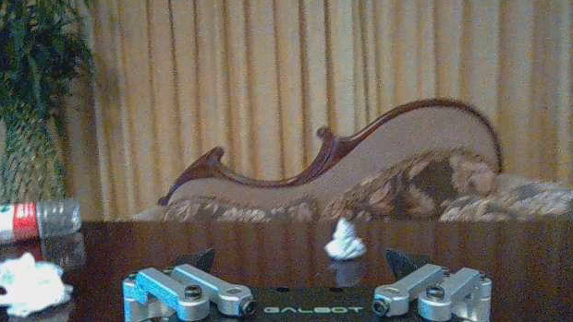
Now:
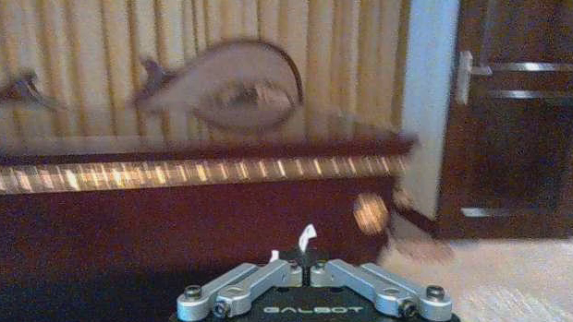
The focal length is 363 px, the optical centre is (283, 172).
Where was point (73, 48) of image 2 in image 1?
[251, 122]
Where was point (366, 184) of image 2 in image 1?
out of view
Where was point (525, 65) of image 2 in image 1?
out of view
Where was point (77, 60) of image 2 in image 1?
[254, 132]
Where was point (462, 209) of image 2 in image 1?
out of view
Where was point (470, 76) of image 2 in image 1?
out of view
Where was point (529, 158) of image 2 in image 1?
out of view
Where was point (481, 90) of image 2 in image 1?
out of view
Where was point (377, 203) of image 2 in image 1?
out of view
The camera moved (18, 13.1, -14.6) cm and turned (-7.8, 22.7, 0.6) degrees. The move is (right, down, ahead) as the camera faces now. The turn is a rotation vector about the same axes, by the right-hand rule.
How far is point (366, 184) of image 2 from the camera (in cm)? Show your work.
Same point in image 1: out of view, so can't triangulate
Depth by eye ≈ 45.6 cm
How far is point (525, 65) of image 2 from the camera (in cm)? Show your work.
Same point in image 1: out of view, so can't triangulate
Depth by eye ≈ 167.2 cm
